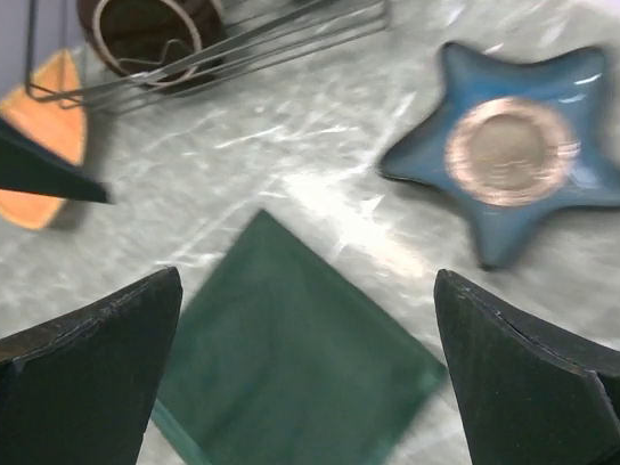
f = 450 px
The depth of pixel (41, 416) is 8.0 centimetres.
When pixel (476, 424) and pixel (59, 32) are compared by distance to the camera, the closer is pixel (476, 424).
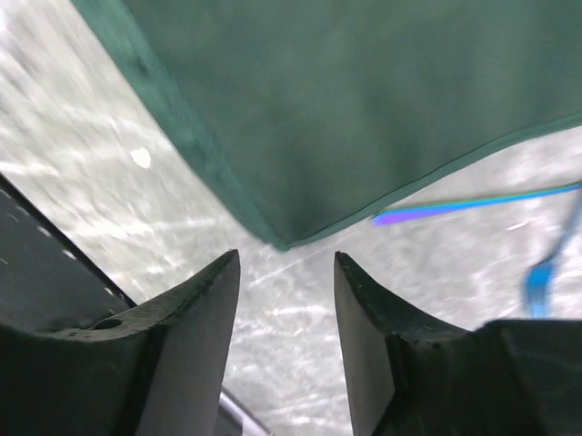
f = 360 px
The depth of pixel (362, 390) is 7.9 centimetres.
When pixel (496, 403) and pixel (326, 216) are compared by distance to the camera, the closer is pixel (496, 403).
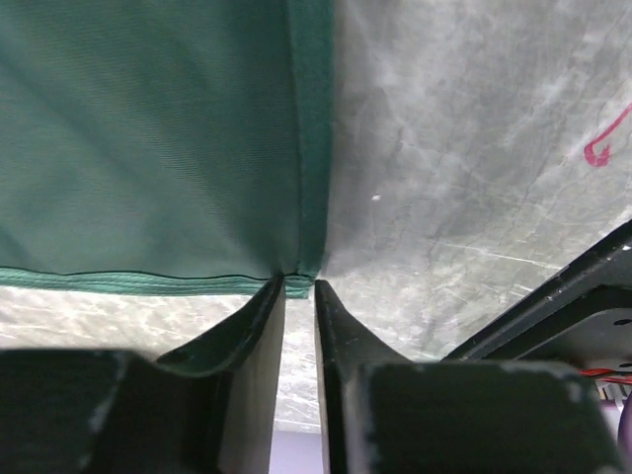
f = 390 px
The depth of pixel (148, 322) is 20.3 centimetres.
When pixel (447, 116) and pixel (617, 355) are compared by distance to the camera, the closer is pixel (447, 116).
